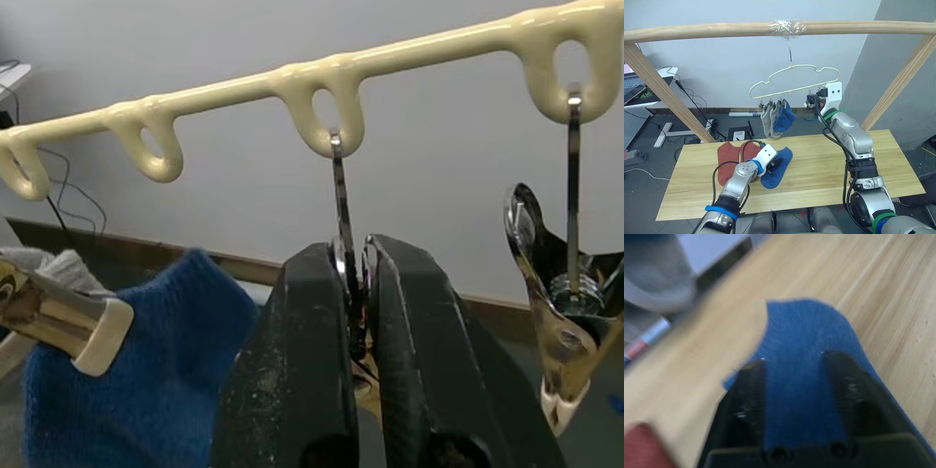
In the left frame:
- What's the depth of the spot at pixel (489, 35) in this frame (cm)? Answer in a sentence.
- The camera is separated from the spot at pixel (489, 35) by 10.0 cm.
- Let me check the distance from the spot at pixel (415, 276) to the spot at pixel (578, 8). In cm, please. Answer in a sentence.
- The straight-line distance between the spot at pixel (415, 276) and the spot at pixel (578, 8) is 5.6 cm.
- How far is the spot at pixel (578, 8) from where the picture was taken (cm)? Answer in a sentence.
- Relative to the camera, the spot at pixel (578, 8) sits at a depth of 9.6 cm.
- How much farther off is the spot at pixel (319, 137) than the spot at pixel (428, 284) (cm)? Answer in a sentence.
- From the camera, the spot at pixel (319, 137) is more distant than the spot at pixel (428, 284) by 3.6 cm.
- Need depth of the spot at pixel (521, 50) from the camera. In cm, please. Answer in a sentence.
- The range from the camera to the spot at pixel (521, 50) is 10.0 cm.
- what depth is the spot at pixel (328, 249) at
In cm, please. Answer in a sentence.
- The camera sees the spot at pixel (328, 249) at a depth of 9.9 cm.
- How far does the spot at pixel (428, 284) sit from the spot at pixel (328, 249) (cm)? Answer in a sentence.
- The direct distance between the spot at pixel (328, 249) and the spot at pixel (428, 284) works out to 2.3 cm.
